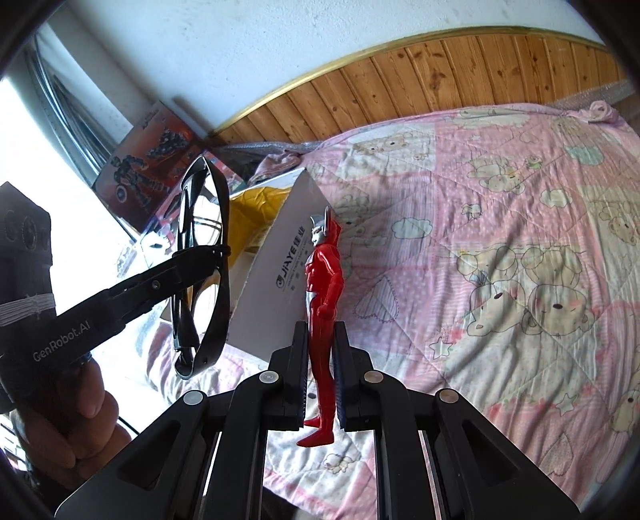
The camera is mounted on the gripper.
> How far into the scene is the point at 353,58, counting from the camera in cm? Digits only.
45.0
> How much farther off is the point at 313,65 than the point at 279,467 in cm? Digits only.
26.3
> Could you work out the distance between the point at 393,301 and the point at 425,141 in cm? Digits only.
39.6
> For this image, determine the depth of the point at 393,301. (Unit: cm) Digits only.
31.0
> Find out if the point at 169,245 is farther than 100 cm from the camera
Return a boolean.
false
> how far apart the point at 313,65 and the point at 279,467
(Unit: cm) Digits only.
84.0
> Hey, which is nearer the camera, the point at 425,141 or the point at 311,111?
point at 425,141
